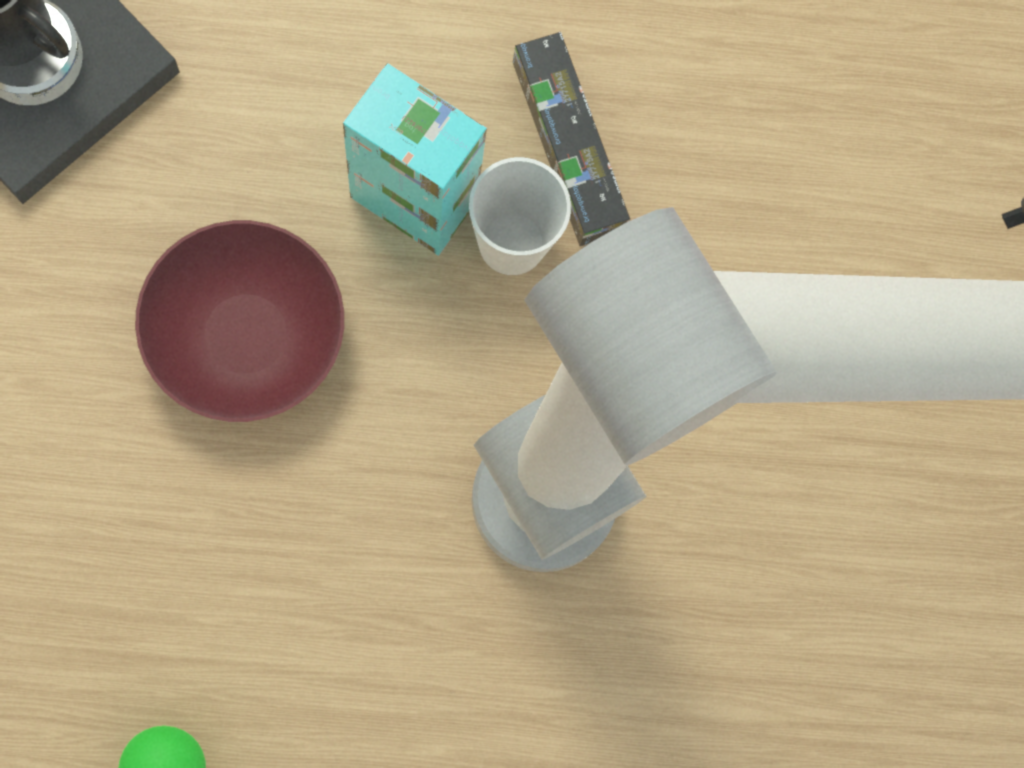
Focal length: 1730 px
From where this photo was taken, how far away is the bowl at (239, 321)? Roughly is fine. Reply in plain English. Approximately 1.4 meters.
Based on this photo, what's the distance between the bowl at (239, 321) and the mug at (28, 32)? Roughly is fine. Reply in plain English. ~0.3 meters
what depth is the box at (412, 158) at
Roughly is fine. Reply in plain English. The camera is 1.3 meters from the box at (412, 158).
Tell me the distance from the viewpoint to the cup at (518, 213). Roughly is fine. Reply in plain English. It's roughly 1.5 meters from the lens.
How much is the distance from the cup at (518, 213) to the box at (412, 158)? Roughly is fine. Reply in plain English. The distance is about 0.2 meters.
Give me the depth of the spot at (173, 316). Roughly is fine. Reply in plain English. Looks like 1.4 meters.
